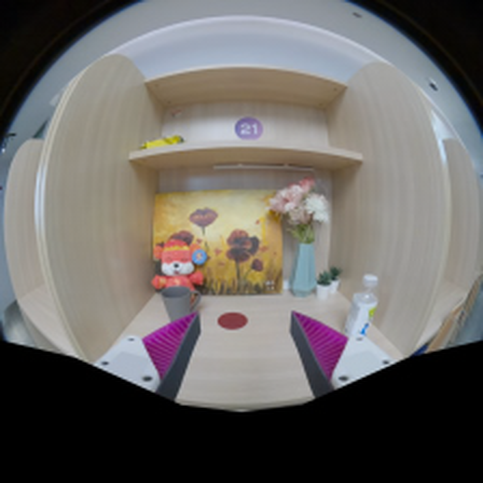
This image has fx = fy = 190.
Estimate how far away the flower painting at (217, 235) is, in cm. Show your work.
Actual size ≈ 39.5 cm
Opposite edges: (217, 190), (217, 294)
Size in pixels = 294 − 190 = 104 px
Depth = focal length × actual size / size in pixels = 190 × 39.5 / 104 = 72.2 cm
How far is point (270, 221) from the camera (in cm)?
70.3
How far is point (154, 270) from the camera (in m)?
0.71
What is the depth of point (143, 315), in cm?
53.0
